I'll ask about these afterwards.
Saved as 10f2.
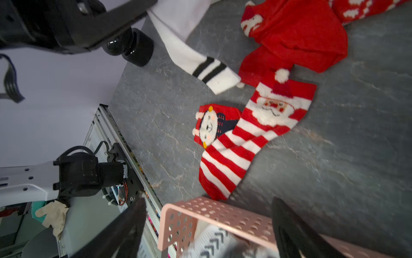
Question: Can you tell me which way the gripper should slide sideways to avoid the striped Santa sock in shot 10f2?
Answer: left

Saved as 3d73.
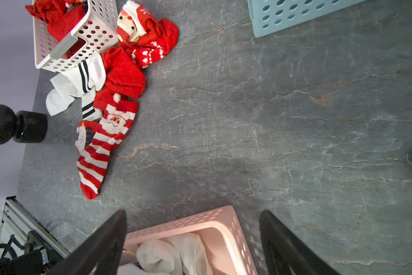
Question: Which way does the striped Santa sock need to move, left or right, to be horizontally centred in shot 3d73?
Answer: right

